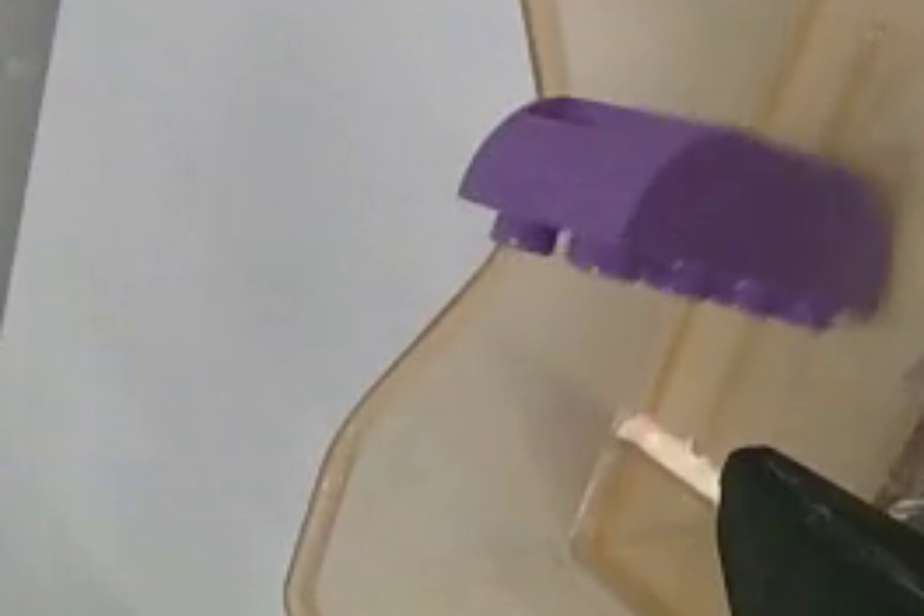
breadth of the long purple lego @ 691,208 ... 2cm
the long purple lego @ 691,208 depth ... 18cm
